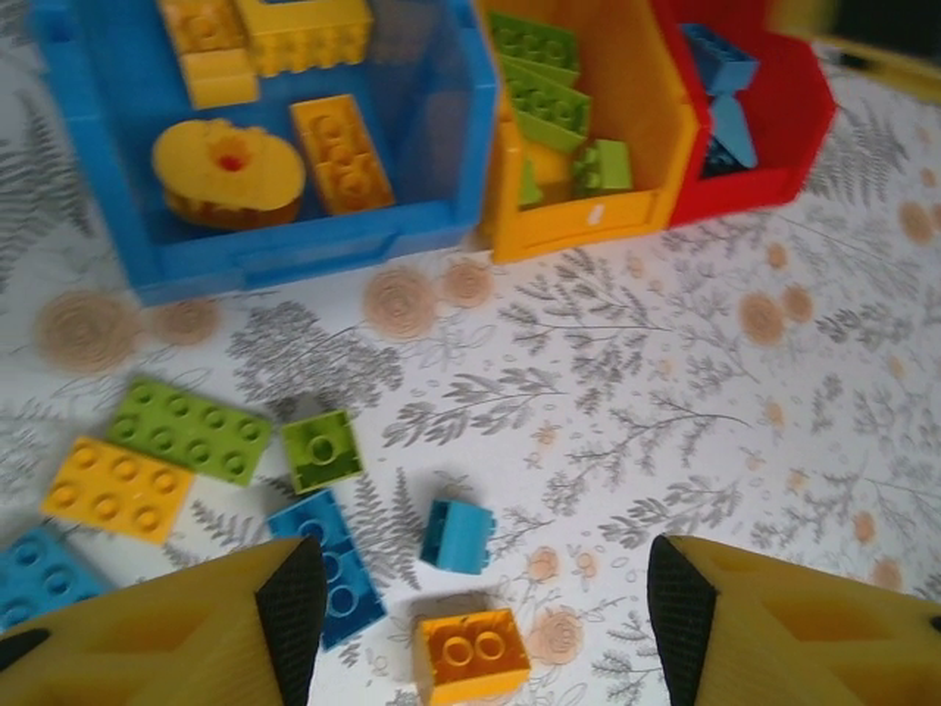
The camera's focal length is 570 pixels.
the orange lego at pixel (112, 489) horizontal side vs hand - Left.
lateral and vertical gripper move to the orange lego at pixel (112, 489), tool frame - 15.2 centimeters left, then 8.0 centimeters down.
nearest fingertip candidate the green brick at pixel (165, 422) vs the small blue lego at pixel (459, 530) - The small blue lego.
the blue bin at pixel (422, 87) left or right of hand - Left.
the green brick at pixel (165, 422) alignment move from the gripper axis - 14.0 centimeters left, then 6.6 centimeters down.
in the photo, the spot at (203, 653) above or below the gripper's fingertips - Below.
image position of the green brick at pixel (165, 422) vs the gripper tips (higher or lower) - Higher.
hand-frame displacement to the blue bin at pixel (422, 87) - 2.7 centimeters left, then 6.8 centimeters up, then 22.4 centimeters forward.
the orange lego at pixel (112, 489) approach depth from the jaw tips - 11.6 centimeters.
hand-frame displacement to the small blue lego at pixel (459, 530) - 1.0 centimeters left, then 12.0 centimeters down, then 13.6 centimeters forward.
